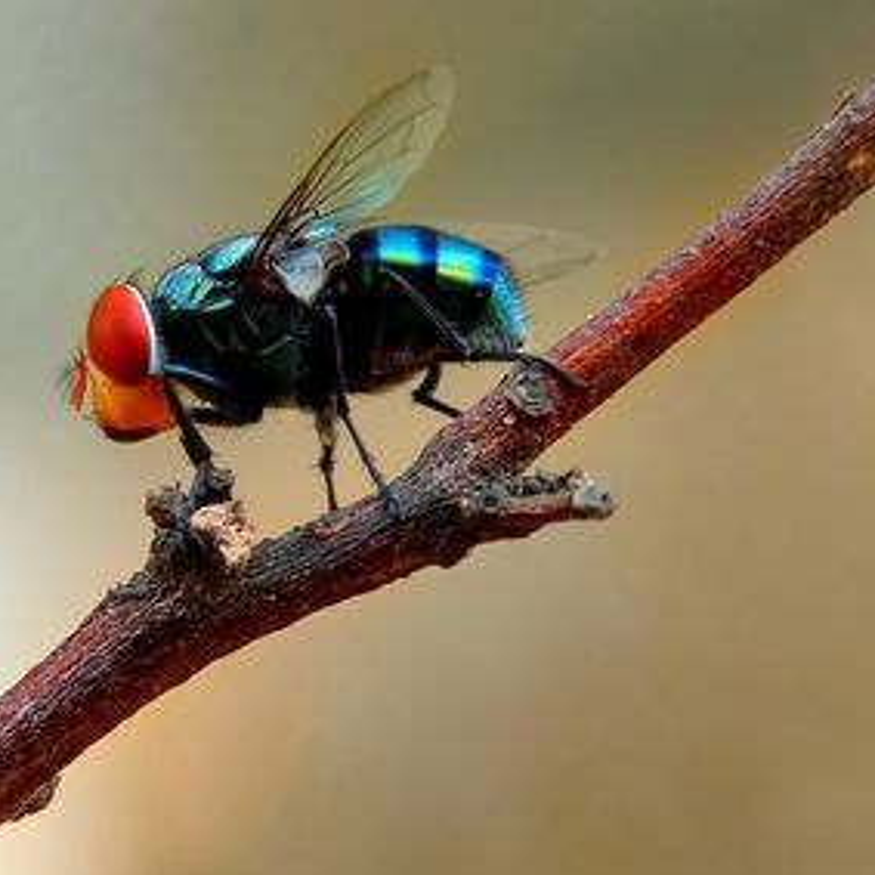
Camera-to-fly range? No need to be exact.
5 centimeters
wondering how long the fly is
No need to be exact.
1 centimeter
